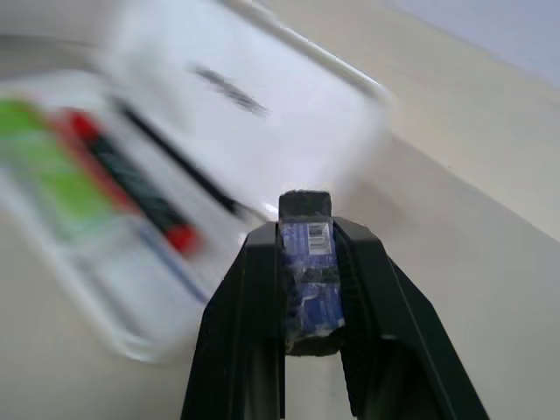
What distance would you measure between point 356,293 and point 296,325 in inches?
0.56

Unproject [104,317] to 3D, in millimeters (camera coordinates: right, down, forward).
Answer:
(-78, 49, 155)

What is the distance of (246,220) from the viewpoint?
0.661 feet

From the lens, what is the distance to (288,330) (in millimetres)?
70

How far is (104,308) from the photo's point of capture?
6.23 inches

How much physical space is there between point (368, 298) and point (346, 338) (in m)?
0.012

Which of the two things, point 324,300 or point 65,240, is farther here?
point 65,240

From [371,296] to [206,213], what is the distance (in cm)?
15.2

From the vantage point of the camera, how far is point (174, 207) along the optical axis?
7.86 inches

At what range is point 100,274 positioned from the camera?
0.169 metres

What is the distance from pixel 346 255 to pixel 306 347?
21 millimetres

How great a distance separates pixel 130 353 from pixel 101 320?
2.2 cm

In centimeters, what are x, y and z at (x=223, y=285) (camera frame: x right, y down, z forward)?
(-1.0, 1.5, 6.9)

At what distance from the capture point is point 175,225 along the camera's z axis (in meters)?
0.193

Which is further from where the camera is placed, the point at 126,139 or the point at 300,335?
the point at 126,139

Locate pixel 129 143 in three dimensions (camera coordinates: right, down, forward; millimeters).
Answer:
(-95, -43, 223)

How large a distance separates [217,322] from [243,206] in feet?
0.473

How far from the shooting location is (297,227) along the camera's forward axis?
0.289ft

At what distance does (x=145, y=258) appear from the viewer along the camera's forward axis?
179 mm

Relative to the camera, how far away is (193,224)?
19.6cm
